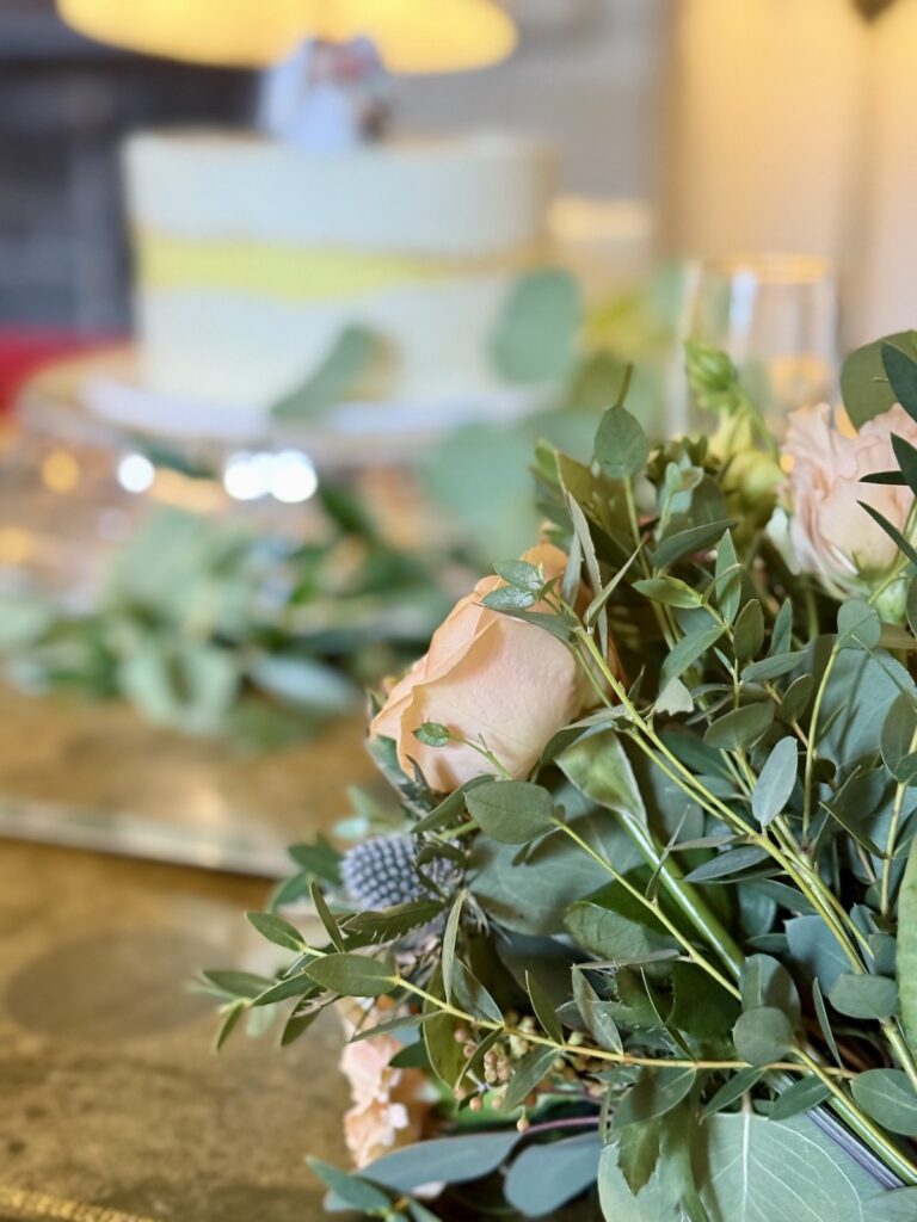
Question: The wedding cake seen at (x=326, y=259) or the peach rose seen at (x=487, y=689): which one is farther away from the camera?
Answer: The wedding cake.

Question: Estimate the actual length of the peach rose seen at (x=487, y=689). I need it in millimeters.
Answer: 50 millimeters.

